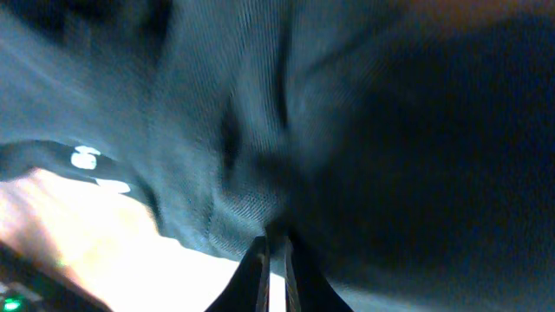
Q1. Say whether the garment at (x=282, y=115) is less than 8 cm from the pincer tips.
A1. Yes.

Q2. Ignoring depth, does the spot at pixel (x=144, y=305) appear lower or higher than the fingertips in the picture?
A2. Lower.

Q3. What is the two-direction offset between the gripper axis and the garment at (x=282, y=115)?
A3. Right 0.3 cm / up 4.3 cm.

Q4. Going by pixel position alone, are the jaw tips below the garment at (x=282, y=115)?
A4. Yes.

